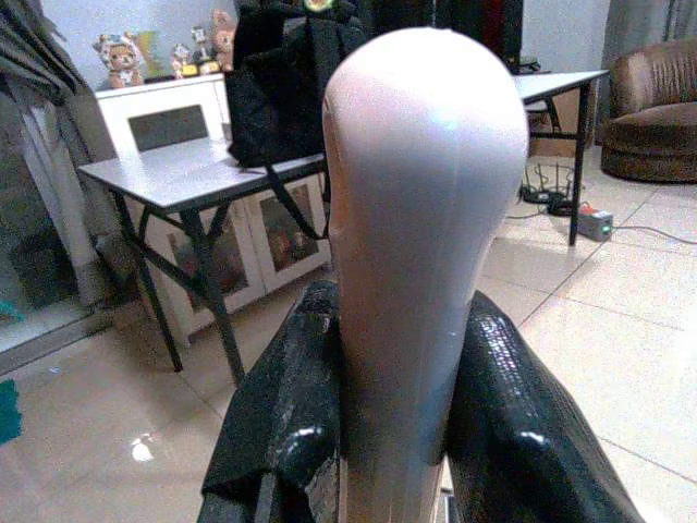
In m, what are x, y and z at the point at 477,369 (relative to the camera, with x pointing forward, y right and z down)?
(0.065, 0.018, 0.016)

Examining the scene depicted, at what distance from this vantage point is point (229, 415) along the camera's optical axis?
6.2cm

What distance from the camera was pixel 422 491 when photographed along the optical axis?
83 mm

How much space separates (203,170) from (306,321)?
880 millimetres

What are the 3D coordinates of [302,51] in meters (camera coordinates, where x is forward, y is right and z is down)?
(0.742, -0.083, -0.349)

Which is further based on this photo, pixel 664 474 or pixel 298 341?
pixel 664 474

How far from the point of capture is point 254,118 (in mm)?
815

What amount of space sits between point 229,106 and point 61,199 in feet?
2.814

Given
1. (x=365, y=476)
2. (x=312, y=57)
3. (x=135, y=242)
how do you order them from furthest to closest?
(x=135, y=242), (x=312, y=57), (x=365, y=476)

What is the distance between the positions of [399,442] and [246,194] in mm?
775

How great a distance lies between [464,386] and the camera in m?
0.066

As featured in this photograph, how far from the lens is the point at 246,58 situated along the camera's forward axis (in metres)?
0.796

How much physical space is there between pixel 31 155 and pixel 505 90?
1.653 m

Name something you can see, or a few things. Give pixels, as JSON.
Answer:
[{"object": "brown armchair", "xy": [653, 109]}]

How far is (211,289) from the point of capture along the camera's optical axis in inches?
30.99

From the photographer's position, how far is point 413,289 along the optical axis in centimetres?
5.7

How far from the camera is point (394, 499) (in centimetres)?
8.3

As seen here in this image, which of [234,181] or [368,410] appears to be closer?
[368,410]
